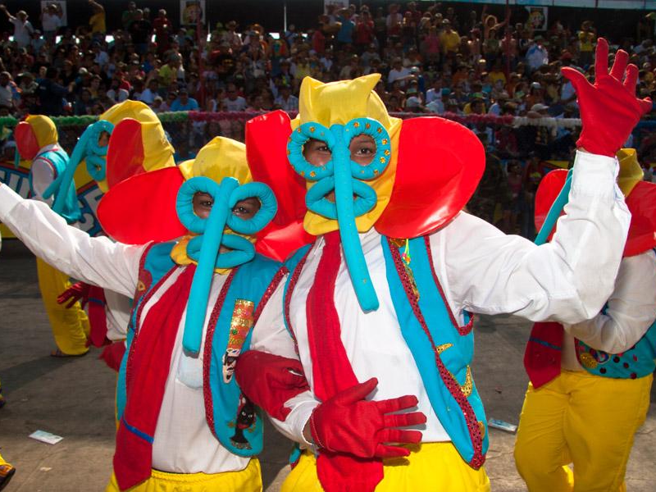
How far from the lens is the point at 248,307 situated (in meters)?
2.51

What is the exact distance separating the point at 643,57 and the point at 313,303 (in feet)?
43.5

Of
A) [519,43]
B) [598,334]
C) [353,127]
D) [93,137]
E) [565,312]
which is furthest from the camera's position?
[519,43]

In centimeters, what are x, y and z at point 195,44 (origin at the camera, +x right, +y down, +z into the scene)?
(-248, -377, 1351)

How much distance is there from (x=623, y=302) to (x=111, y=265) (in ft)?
6.51

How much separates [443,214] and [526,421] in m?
1.56

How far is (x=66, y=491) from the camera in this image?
3.83m

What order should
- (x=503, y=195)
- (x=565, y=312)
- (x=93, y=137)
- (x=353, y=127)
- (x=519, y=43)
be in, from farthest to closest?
(x=519, y=43) → (x=503, y=195) → (x=93, y=137) → (x=353, y=127) → (x=565, y=312)

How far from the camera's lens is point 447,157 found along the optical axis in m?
2.15

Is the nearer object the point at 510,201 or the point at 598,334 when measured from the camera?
the point at 598,334

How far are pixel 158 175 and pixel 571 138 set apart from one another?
7.12 m

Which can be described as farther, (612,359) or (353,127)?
(612,359)

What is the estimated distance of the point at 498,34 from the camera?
13.6 metres

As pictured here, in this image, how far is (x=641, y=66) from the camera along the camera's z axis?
12984 millimetres

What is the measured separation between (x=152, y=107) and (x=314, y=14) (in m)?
4.98

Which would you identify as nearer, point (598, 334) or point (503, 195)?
point (598, 334)

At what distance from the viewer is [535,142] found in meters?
9.02

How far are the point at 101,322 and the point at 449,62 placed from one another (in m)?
10.6

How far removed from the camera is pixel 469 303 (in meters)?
2.05

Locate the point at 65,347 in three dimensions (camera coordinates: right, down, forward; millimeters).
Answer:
(-2134, 822, 5840)

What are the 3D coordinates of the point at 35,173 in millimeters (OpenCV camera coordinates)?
(-2317, -575, 5696)

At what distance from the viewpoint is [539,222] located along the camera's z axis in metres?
3.27

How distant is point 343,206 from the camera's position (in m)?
2.06
